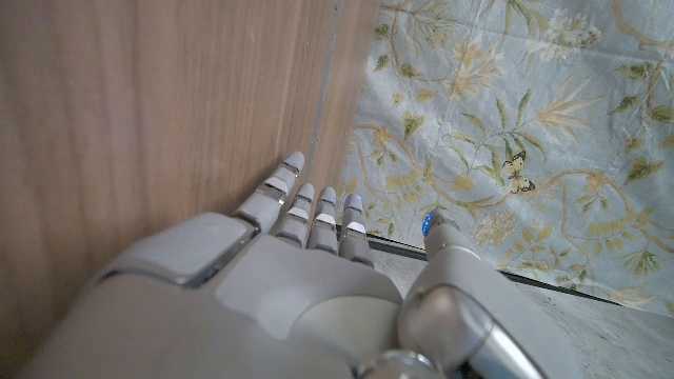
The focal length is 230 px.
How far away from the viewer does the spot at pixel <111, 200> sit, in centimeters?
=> approximately 7.7 cm
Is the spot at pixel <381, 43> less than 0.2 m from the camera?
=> no
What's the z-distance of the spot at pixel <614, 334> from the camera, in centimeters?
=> approximately 69.0 cm
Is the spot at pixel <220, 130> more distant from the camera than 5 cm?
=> yes
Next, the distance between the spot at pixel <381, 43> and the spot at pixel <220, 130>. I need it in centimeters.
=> approximately 44.6 cm
